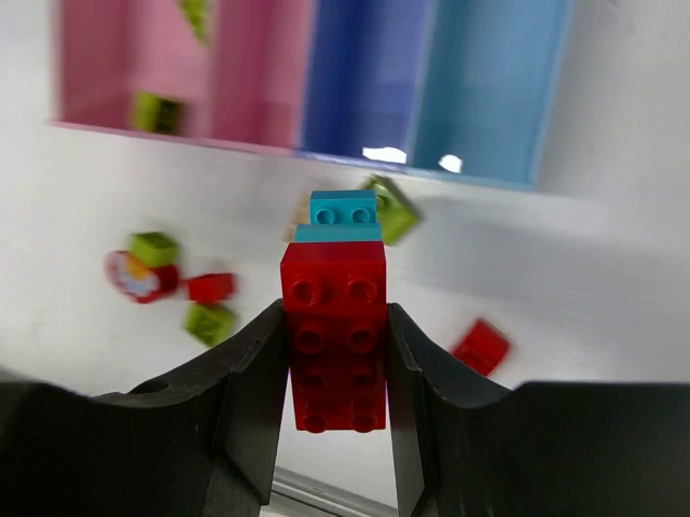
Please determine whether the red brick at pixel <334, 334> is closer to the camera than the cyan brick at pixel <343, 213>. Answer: Yes.
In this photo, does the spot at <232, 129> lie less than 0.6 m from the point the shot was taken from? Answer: Yes.
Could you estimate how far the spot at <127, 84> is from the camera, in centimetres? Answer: About 39.6 cm.
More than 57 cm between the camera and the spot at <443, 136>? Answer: No.
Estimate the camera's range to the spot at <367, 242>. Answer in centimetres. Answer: About 14.1 cm.
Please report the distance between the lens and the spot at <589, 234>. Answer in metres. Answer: About 0.291 m.
